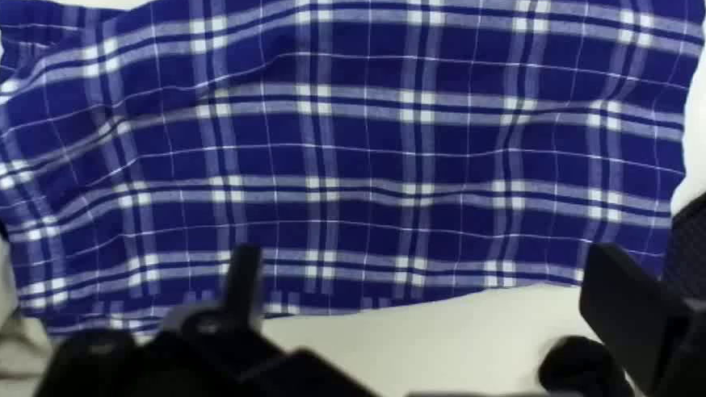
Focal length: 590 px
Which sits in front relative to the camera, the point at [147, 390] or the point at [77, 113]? point at [147, 390]
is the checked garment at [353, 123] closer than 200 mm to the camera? No.
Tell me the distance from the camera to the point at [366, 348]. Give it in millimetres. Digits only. 528
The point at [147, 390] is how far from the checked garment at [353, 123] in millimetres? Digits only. 335
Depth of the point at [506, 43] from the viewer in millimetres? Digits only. 413
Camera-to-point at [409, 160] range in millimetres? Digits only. 436
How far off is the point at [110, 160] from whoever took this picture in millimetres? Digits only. 417
